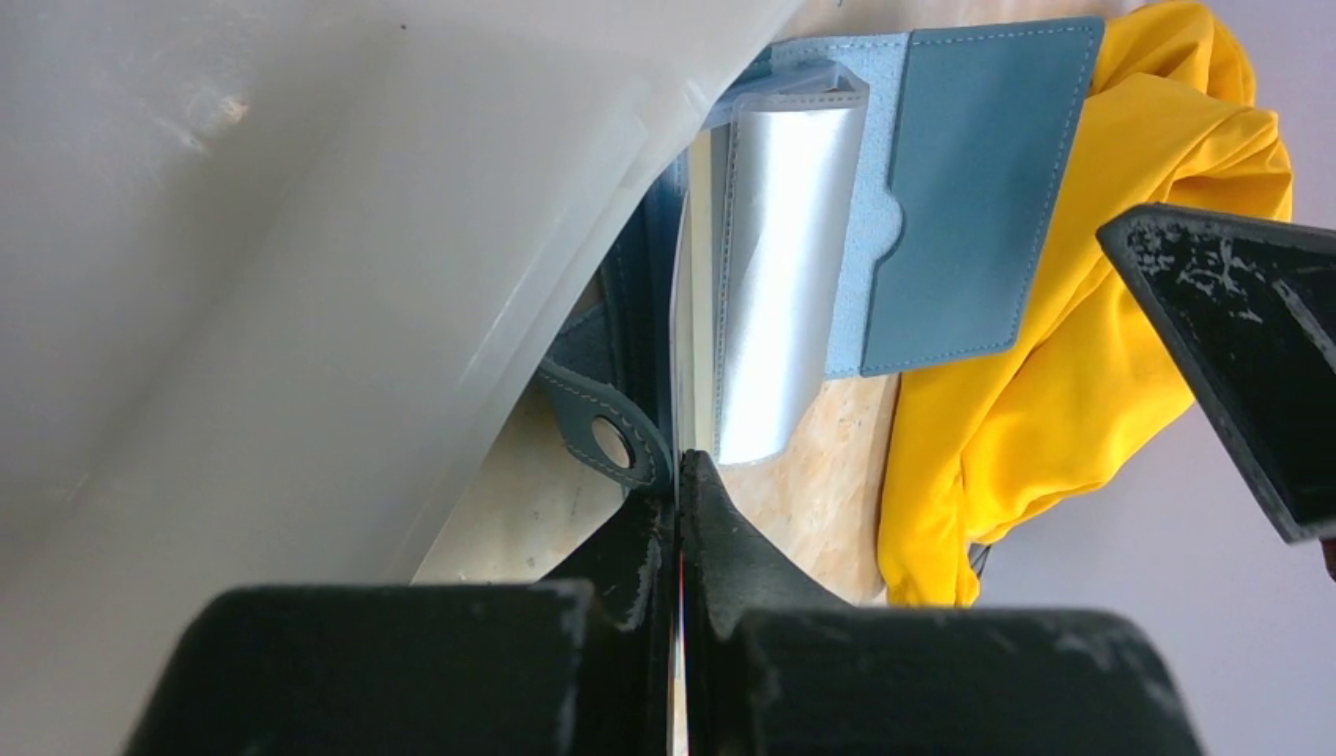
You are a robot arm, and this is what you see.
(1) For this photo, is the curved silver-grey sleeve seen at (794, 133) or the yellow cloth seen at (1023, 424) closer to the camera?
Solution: the curved silver-grey sleeve
